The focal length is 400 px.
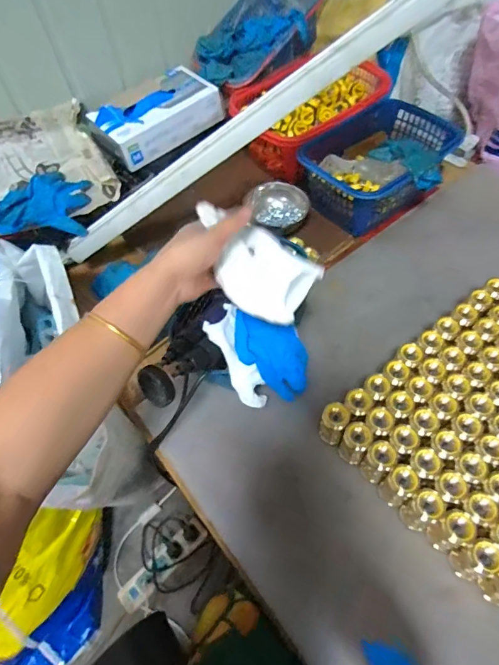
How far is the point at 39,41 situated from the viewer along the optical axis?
669 mm

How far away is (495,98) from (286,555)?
2.770ft

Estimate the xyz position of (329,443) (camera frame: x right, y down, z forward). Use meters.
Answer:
(0.101, 0.141, 0.506)

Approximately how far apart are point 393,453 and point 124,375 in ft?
0.959

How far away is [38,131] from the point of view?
729 millimetres

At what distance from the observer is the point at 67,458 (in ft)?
1.049

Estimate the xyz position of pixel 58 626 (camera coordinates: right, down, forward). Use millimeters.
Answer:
(-399, 616, 850)

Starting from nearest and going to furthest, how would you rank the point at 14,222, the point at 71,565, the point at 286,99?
1. the point at 286,99
2. the point at 14,222
3. the point at 71,565

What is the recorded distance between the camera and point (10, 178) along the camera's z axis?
0.729 metres

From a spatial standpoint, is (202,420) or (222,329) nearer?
(222,329)

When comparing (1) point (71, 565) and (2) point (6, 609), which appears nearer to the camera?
(2) point (6, 609)

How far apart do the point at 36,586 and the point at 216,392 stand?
58.8cm

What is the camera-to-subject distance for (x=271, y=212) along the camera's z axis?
71.9cm

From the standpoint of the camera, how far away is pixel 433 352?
50.1cm

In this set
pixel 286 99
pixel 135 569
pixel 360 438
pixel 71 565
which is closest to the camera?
pixel 360 438

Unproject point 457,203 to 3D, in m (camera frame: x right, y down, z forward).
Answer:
(0.374, -0.230, 0.707)

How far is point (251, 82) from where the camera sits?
736mm

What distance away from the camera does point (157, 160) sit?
74.5 cm

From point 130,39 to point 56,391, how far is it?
29.48 inches

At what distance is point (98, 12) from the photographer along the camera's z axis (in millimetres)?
673

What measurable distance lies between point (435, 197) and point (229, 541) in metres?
0.659

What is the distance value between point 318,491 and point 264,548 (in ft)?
0.298

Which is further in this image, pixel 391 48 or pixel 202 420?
pixel 391 48
